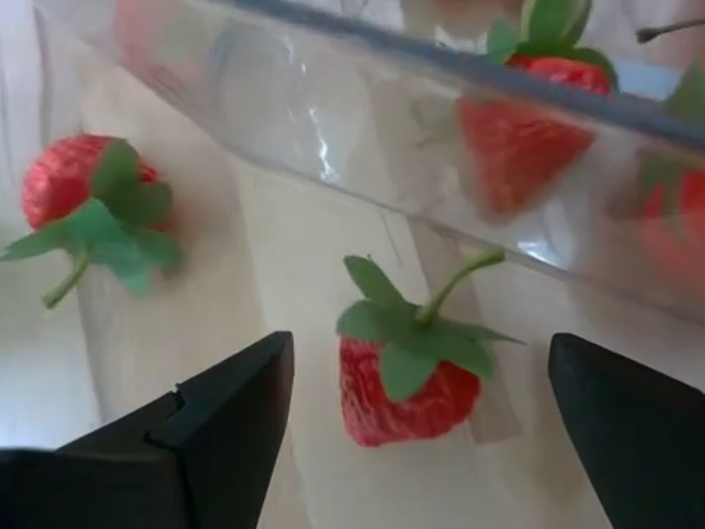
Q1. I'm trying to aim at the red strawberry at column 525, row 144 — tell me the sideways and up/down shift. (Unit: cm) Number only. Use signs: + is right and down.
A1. 2.3, -4.5

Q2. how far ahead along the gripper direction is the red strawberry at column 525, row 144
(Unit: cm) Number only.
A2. 1.5

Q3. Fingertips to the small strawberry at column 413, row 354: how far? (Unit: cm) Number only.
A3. 2.0

